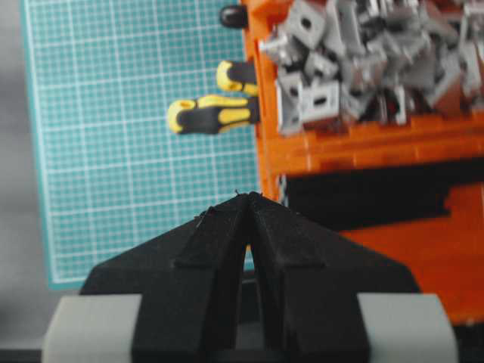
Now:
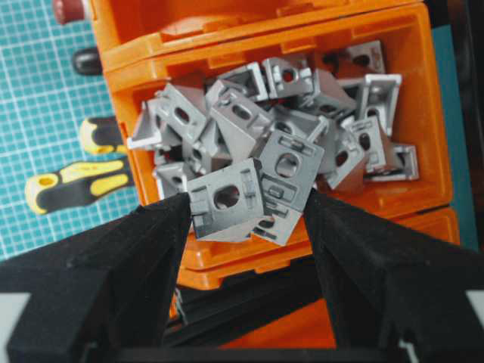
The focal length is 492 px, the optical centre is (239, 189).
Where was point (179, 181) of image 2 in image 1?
[295, 94]
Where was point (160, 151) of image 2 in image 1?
[283, 66]
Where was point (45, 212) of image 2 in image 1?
[181, 130]
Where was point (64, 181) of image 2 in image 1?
[200, 106]
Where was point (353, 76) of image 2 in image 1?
[457, 14]
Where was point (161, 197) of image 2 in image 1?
[279, 104]
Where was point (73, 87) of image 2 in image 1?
[210, 69]
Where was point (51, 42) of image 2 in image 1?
[198, 31]
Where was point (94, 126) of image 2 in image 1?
[229, 65]
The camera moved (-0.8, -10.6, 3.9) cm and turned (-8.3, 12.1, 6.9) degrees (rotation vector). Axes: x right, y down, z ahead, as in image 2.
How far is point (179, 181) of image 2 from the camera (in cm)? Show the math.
Same point in image 1: (295, 94)
Lens distortion: small
Without the rotation = (295, 94) rotated by (8.3, -12.1, -6.9) degrees = (174, 17)
Parallax in y = 17 - 181 = -164 px
Pixels from centre = 17 - 189 = -172 px
Depth = (focal length * move down - pixels from centre * move ahead) / parallax = (492 * (-10.6) - (-172) * 3.9) / (-164) = (-5215.2 - (-670.8)) / (-164) = -4544.4 / (-164) = 27.7 cm
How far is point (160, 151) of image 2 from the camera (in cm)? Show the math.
Same point in image 1: (283, 66)
Lens distortion: small
Without the rotation = (283, 66) rotated by (8.3, -12.1, -6.9) degrees = (158, -13)
Parallax in y = -13 - 151 = -164 px
Pixels from centre = -13 - 189 = -202 px
Depth = (focal length * move down - pixels from centre * move ahead) / parallax = (492 * (-10.6) - (-202) * 3.9) / (-164) = (-5215.2 - (-787.8)) / (-164) = -4427.4 / (-164) = 27.0 cm
